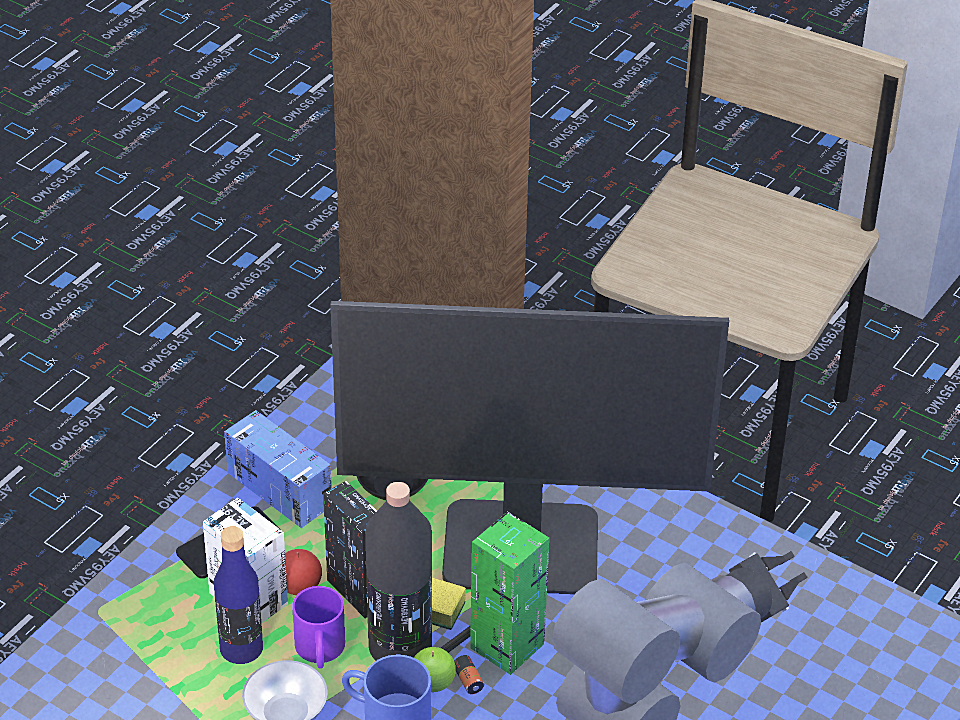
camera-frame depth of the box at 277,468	3.5 metres.
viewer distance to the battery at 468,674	3.3 metres.
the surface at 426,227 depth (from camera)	4.8 metres.
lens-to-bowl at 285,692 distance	3.3 metres.
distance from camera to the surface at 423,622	3.3 metres.
